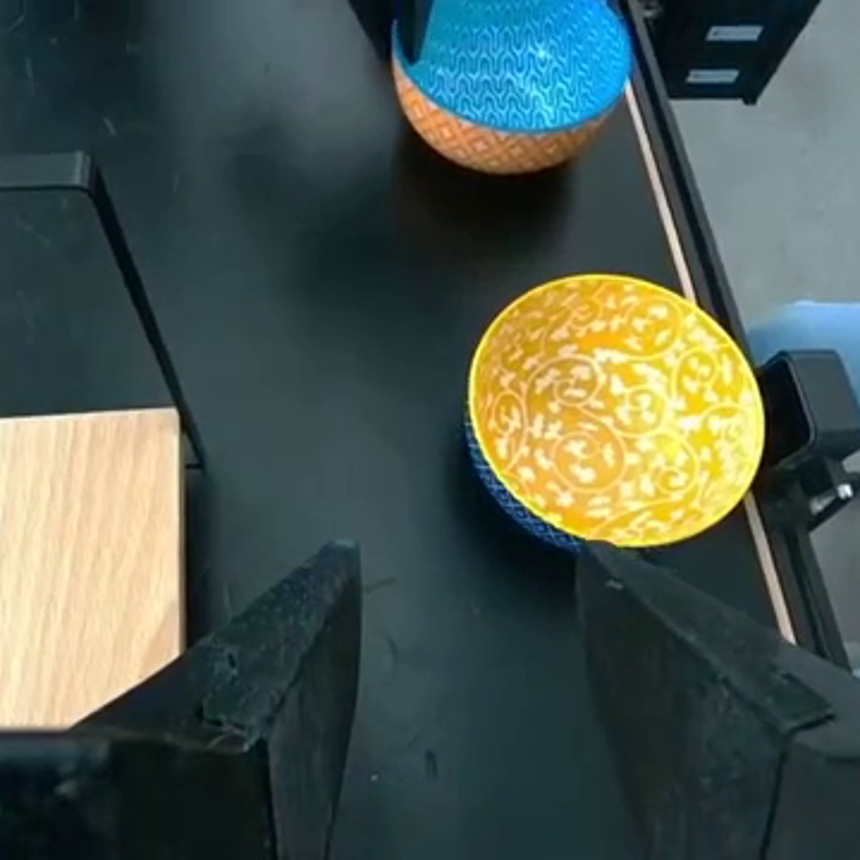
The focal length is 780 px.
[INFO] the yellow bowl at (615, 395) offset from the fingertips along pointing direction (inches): 9.8
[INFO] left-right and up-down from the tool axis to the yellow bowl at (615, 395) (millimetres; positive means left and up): (-88, -49)
